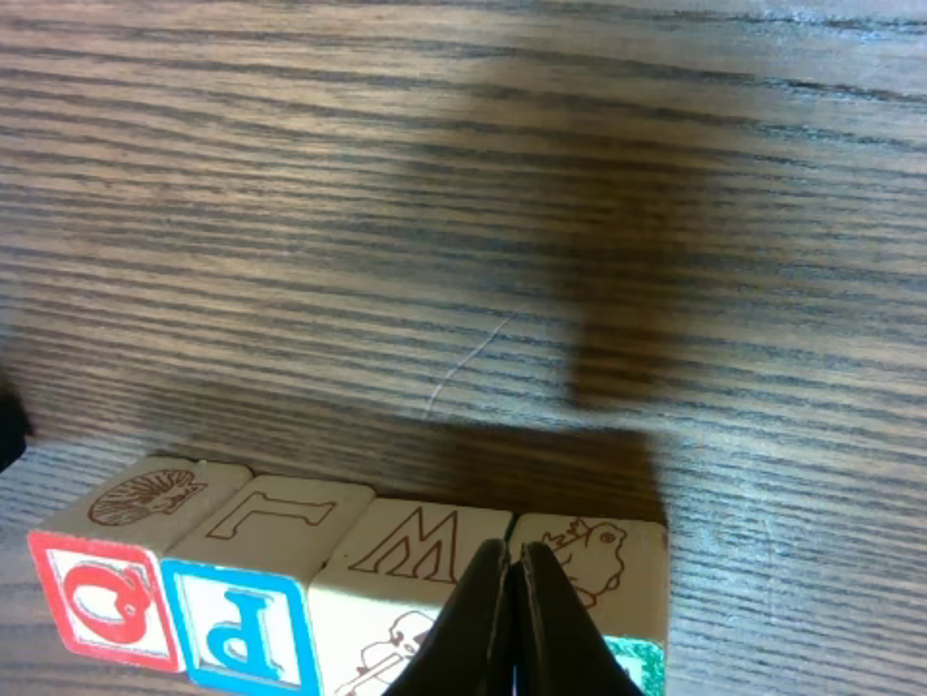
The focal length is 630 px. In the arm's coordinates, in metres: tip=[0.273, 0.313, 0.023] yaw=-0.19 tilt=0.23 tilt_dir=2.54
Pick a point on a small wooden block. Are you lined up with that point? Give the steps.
Small wooden block: at (99, 544)
Going straight down, the gripper lands at: (545, 472)
Gap right in the picture ≈ -0.079 m
Gap up in the picture ≈ -0.008 m
Picture right, in the arm's axes = (cos(yaw), sin(yaw)) = (cos(-0.19), sin(-0.19)) = (0.982, -0.189)
Picture up, in the arm's axes = (-sin(yaw), cos(yaw)) = (0.189, 0.982)
Move = gap right * picture right + gap up * picture up = -0.079 * (0.982, -0.189) + (-0.008) * (0.189, 0.982) = (-0.079, 0.007) m
New position = tip + move = (0.273, 0.313) + (-0.079, 0.007) = (0.194, 0.320) m
Distance to move = sqrt((-0.079)^2 + 0.007^2) = 0.079 m
Lined up (within 0.02 m)? 0.079 >= 0.02, so no
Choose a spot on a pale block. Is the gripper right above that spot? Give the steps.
Pale block: at (609, 551)
Going straight down, the gripper lands at: (545, 472)
Gap right in the picture ≈ 0.014 m
Gap up in the picture ≈ -0.009 m
Picture right, in the arm's axes = (cos(yaw), sin(yaw)) = (cos(-0.19), sin(-0.19)) = (0.982, -0.189)
Picture up, in the arm's axes = (-sin(yaw), cos(yaw)) = (0.189, 0.982)
Move = gap right * picture right + gap up * picture up = 0.014 * (0.982, -0.189) + (-0.009) * (0.189, 0.982) = (0.012, -0.011) m
New position = tip + move = (0.273, 0.313) + (0.012, -0.011) = (0.285, 0.302) m
Distance to move = sqrt(0.012^2 + (-0.011)^2) = 0.016 m
Lined up (within 0.02 m)? 0.016 < 0.02, so yes
